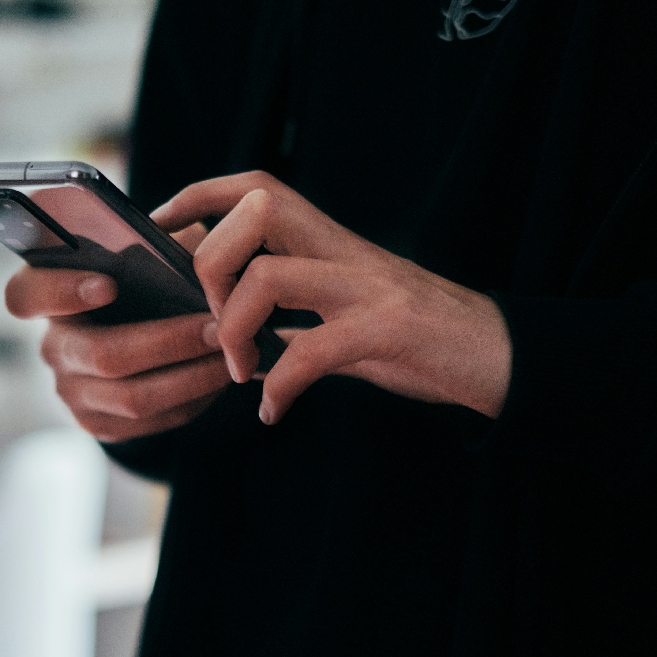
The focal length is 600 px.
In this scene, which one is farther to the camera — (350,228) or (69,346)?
(350,228)

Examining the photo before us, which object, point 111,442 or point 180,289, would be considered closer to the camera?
point 180,289

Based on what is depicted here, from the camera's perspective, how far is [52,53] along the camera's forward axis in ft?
8.32

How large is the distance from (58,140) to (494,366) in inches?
105

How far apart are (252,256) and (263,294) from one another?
54 millimetres

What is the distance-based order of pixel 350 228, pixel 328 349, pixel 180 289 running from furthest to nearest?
pixel 350 228, pixel 180 289, pixel 328 349

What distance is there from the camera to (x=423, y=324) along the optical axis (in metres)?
0.33

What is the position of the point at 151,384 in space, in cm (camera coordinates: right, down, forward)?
(-14, 4, 46)

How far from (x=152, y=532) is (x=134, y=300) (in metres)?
1.39

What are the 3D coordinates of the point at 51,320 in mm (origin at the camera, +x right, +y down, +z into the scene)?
(-234, -7, 499)

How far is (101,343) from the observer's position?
446 millimetres

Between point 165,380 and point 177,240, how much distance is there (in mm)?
111

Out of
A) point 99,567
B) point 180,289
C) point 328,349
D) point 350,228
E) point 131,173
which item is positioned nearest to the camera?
point 328,349

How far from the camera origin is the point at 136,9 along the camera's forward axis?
2.53 m

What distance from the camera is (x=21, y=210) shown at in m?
0.35

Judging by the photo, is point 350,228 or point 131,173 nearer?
point 350,228

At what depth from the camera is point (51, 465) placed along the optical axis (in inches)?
61.9

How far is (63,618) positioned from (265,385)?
1.08 meters

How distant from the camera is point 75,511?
56.7 inches

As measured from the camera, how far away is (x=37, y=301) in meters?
0.42

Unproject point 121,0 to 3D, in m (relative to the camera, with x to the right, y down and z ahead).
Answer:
(-0.87, -1.36, 2.53)

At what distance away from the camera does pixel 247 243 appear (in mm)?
345

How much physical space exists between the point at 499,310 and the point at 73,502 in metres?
1.40
